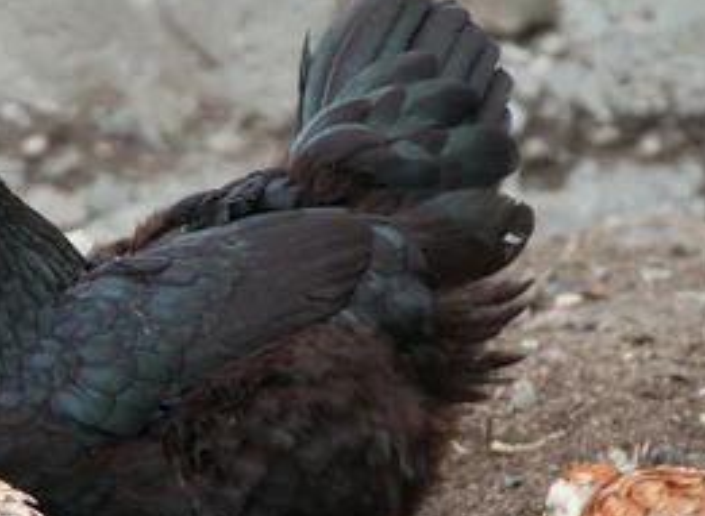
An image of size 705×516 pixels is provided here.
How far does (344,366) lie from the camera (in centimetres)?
427

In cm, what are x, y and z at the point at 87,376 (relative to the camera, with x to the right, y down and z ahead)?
(-54, 24, 410)

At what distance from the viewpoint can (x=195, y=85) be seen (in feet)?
23.1

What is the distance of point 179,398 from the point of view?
4.14 meters

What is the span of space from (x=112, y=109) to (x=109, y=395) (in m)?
3.06

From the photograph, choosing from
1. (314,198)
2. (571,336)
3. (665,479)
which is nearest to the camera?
(665,479)

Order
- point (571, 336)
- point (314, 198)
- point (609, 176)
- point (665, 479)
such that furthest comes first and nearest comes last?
point (609, 176)
point (571, 336)
point (314, 198)
point (665, 479)

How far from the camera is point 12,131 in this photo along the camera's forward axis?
698 cm

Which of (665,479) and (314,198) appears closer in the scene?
(665,479)

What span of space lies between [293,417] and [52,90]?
3130mm

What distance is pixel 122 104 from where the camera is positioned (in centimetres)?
702

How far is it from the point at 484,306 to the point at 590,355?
3.72 ft

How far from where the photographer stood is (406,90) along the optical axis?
16.4 ft

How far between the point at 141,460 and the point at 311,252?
2.19 feet

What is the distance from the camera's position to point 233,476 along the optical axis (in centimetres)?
407

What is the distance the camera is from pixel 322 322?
14.3ft

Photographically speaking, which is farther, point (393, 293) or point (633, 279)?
point (633, 279)

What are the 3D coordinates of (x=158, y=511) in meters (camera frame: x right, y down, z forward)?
(-0.39, 0.51, 4.02)

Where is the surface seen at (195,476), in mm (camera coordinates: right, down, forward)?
(-316, 442, 4065)

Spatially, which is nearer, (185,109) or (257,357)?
(257,357)

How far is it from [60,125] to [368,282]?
9.06 ft

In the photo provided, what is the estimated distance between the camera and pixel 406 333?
4.51 meters

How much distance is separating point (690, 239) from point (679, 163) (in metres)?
0.39
